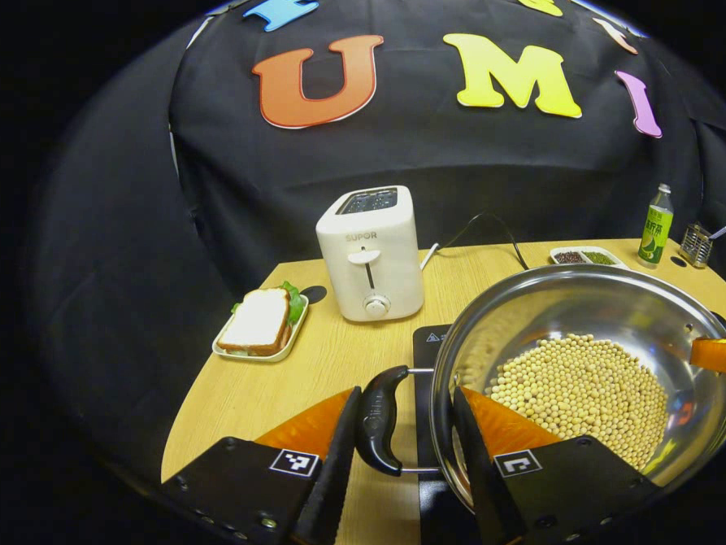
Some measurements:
Of the surface at (533, 124) and the surface at (588, 421), the lower depth value goes to the surface at (588, 421).
Of the surface at (211, 367) and the surface at (270, 236), the lower depth value goes to the surface at (211, 367).
Measured from the camera, the surface at (484, 147) is 47 centimetres away.
In this photo, of the surface at (445, 195) and the surface at (525, 388), the more distant one is the surface at (445, 195).
In the real scene, the surface at (211, 367) and the surface at (484, 147) are separated by 70 centimetres, point to point.
